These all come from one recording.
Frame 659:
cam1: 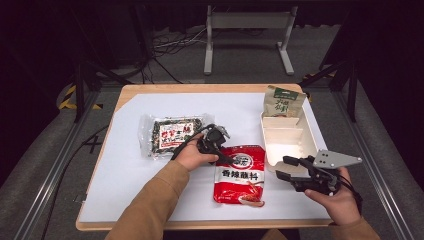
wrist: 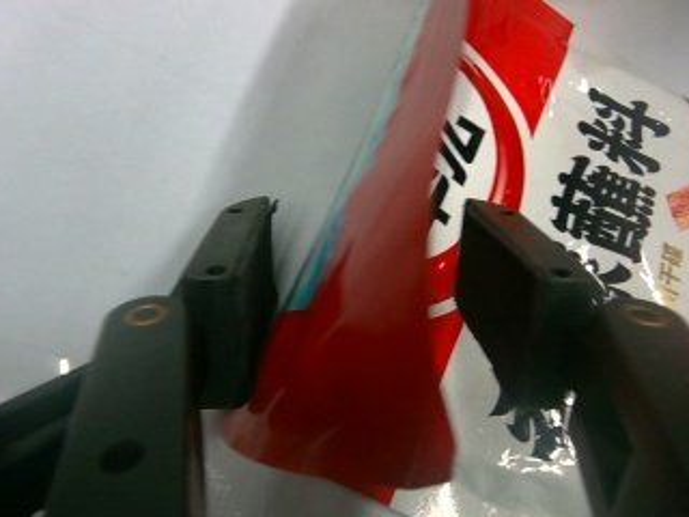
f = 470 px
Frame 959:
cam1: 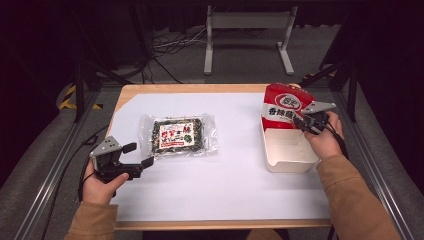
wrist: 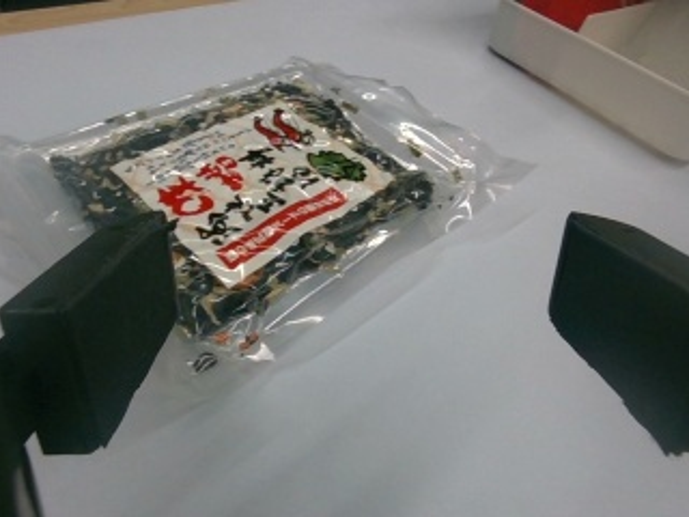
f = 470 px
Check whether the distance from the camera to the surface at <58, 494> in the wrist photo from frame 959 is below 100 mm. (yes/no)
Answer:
No.
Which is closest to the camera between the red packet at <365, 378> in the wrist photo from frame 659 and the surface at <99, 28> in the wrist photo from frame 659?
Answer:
red packet at <365, 378> in the wrist photo from frame 659
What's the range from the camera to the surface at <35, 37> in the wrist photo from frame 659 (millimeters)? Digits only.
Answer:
106
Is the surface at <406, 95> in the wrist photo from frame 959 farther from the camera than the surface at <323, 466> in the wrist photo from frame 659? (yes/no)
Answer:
Yes.
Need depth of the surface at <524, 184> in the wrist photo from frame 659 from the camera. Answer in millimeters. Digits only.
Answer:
126
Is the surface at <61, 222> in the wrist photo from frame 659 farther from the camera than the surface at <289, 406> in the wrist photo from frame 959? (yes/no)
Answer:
No.
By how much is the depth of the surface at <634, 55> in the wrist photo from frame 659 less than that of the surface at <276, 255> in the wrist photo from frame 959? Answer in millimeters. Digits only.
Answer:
56
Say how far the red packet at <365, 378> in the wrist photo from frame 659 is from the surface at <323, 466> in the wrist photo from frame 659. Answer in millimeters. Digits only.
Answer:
19
